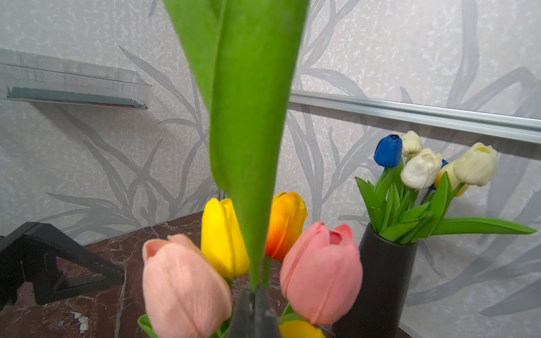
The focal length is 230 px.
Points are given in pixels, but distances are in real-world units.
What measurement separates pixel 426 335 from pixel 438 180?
0.362 metres

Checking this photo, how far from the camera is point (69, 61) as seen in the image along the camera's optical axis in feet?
1.571

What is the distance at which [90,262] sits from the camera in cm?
18.0

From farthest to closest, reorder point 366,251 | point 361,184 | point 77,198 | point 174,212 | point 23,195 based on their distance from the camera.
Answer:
point 174,212
point 77,198
point 23,195
point 366,251
point 361,184

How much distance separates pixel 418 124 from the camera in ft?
1.521

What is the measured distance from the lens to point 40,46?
440 mm

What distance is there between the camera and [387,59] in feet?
1.587

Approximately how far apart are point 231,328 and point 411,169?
0.311 meters

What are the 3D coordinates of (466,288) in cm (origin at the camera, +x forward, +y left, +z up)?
(44.6, -34.8, -20.0)

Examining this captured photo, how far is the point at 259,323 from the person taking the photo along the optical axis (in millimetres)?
73

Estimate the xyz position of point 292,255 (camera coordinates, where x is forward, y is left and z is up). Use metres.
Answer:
(0.115, -0.010, -0.040)

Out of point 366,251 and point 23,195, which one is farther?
point 23,195

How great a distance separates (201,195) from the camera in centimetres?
84.6

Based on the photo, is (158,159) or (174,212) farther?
(174,212)

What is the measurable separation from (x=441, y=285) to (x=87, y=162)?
32.76 inches

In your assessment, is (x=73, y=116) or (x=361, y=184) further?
(x=73, y=116)

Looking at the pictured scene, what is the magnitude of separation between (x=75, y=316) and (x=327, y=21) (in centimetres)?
76.2

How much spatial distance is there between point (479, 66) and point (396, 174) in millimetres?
223

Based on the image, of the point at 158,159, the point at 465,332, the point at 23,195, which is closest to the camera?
the point at 465,332

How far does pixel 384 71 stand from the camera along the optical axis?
19.29 inches

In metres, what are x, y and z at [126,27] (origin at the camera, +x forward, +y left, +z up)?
(0.540, 0.358, 0.328)

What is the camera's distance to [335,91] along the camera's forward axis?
563 millimetres

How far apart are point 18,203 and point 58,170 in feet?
0.332
